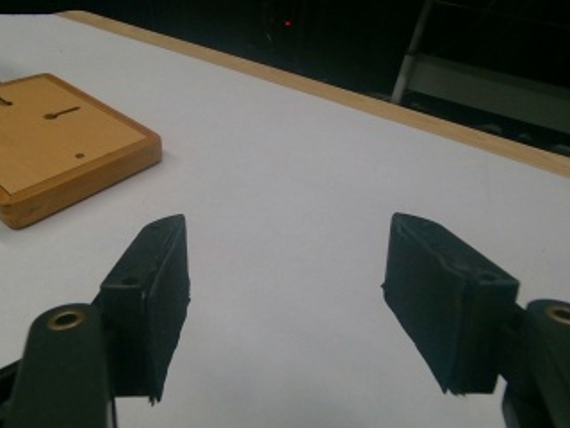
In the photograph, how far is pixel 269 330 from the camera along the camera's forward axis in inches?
8.05

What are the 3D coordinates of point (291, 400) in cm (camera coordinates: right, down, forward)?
(0.3, 8.6, 17.8)

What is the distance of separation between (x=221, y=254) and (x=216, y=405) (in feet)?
0.304

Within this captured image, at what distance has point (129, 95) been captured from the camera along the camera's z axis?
0.381 meters

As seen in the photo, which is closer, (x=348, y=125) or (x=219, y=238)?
(x=219, y=238)

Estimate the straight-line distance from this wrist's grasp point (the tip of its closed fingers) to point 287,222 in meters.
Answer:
0.159

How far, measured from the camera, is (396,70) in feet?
6.196

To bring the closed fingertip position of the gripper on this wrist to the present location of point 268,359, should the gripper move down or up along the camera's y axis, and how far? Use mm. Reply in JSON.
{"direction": "down", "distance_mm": 66}

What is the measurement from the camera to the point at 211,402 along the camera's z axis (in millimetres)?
172

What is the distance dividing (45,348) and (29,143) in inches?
10.49

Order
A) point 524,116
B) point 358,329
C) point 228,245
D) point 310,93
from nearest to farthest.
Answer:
point 358,329 < point 228,245 < point 310,93 < point 524,116

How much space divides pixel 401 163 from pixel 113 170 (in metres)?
0.245

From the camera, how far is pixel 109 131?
0.291 m

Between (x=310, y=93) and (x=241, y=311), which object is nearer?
(x=241, y=311)

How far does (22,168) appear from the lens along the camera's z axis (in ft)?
0.798

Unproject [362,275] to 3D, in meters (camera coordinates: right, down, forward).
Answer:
(0.047, 0.038, 0.244)

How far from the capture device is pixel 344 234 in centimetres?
27.0

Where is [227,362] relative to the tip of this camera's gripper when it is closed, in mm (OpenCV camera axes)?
(-28, 66, 74)

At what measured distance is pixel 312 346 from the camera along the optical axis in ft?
0.660

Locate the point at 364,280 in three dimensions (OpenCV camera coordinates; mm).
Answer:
(48, 41, 241)

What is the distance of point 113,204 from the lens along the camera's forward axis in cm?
25.8

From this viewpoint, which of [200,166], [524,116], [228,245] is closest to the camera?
[228,245]

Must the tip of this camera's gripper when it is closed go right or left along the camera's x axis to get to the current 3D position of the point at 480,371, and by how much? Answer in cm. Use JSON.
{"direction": "right", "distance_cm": 3.7}

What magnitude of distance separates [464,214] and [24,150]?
0.329 metres

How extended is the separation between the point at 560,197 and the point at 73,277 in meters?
0.390

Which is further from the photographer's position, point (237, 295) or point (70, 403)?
point (237, 295)

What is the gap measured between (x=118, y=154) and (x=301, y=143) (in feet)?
0.530
